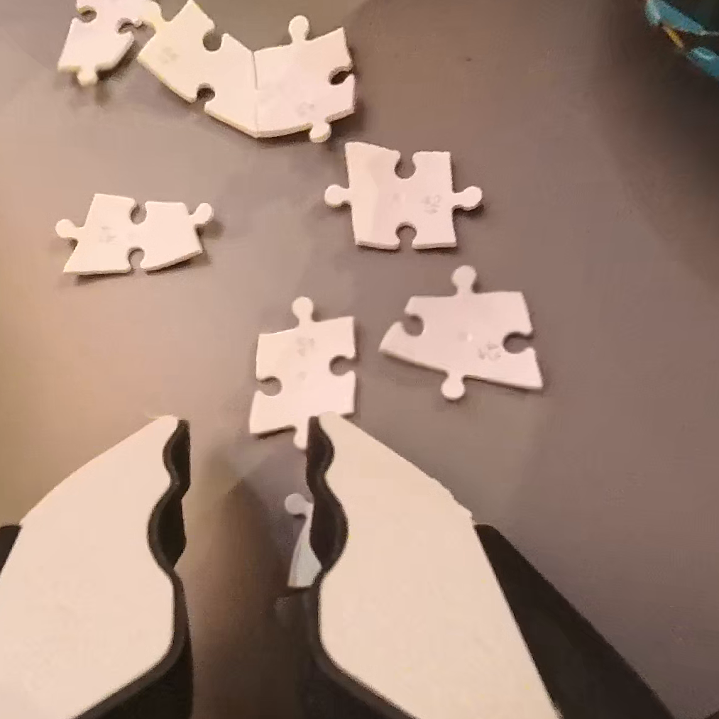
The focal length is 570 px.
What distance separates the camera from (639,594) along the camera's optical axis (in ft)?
0.477

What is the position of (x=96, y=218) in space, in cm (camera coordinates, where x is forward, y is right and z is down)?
(16.5, -7.8, -4.0)

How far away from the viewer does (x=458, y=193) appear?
0.554 feet

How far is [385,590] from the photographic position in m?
0.078

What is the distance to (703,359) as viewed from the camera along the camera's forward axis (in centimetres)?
16.2

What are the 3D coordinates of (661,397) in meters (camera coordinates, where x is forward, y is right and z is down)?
(0.159, 0.071, 0.012)

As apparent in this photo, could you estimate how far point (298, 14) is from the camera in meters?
0.186

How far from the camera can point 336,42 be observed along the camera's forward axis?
0.179 metres

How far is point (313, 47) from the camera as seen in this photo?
7.08 inches

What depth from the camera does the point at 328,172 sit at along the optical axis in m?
0.173

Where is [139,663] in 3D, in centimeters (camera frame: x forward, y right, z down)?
(6.0, -2.7, 3.7)

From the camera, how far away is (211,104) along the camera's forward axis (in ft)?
0.573
